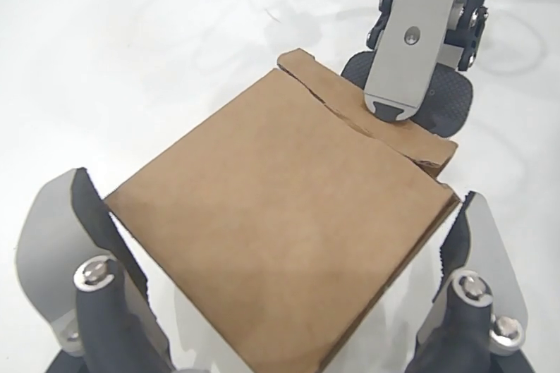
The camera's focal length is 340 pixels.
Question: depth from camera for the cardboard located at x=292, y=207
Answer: about 11.0 cm

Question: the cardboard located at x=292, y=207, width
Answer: about 9.4 cm

